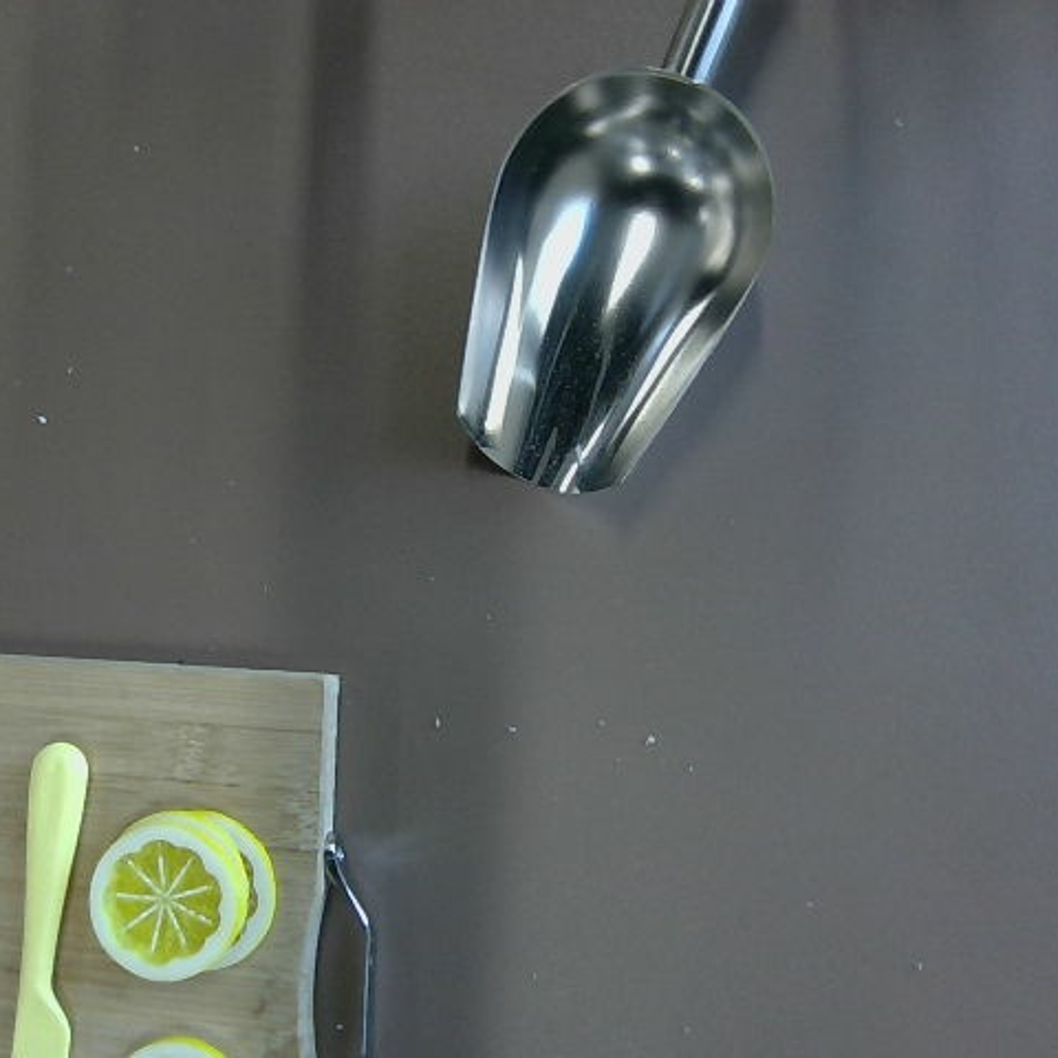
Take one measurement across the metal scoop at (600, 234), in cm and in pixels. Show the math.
Actual size ≈ 9.5 cm
Edge pixels: (493, 209), (757, 271)
Size in the image = √((757 - 493)² + (271 - 209)²) = 271 px
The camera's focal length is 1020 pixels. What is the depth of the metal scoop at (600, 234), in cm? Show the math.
Depth = focal length × actual size / size in the image = 1020 × 9.5 / 271 = 35.8 cm
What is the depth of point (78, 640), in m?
0.417
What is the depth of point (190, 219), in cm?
41.9
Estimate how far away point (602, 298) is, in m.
0.368
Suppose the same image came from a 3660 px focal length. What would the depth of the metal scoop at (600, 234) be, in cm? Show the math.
Depth = focal length × actual size / size in the image = 3660 × 9.5 / 271 = 128.3 cm
